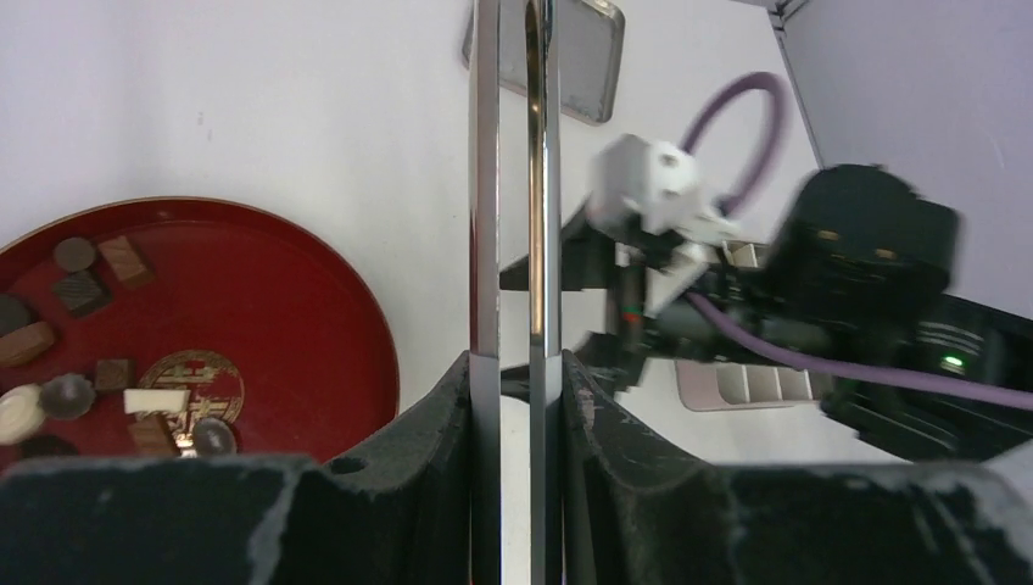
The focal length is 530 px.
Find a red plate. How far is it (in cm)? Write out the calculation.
Position in the image: (252, 328)
Edges: (176, 430), (227, 202)
Apparent size = sqrt((227 - 176)**2 + (430 - 202)**2) = 234 px
Real size ~ 17.7 cm
Distance = focal length * real size / apparent size = 530 * 17.7 / 234 = 40.1 cm
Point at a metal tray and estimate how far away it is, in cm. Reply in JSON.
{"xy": [586, 61], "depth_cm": 63.4}
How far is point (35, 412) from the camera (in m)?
0.339
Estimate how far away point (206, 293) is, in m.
0.411
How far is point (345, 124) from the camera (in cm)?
49.6
